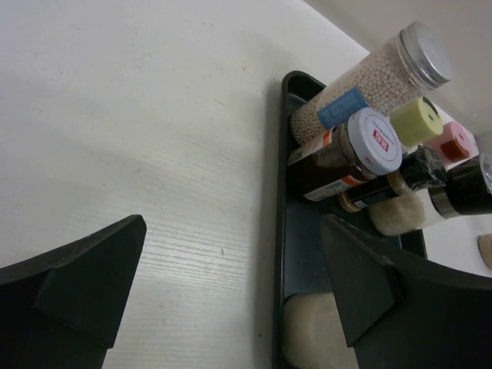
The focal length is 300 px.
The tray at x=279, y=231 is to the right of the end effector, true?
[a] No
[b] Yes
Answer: [b] Yes
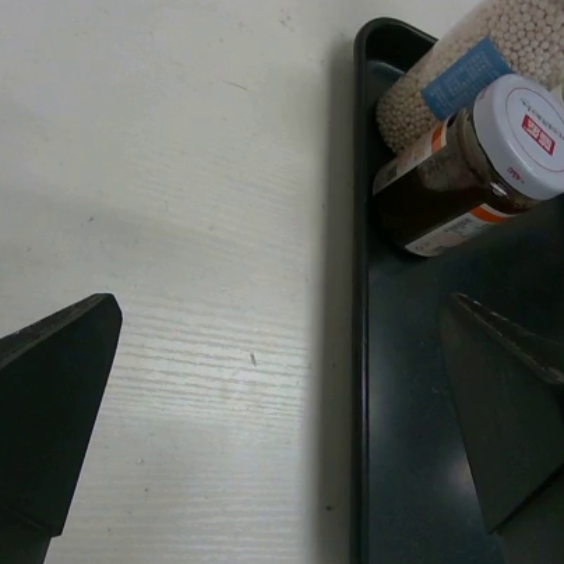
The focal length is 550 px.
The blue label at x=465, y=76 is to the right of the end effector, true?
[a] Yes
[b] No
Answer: [a] Yes
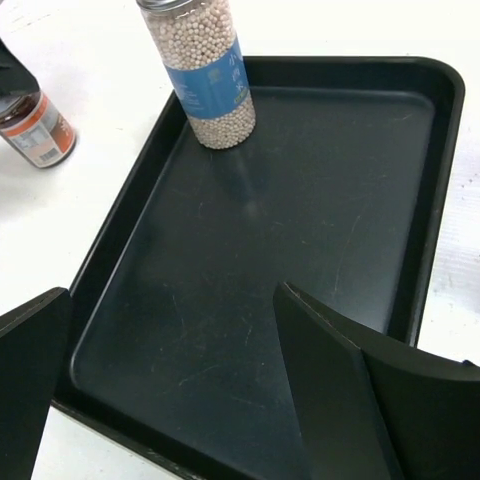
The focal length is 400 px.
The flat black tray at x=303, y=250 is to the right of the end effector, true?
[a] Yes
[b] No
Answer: [a] Yes
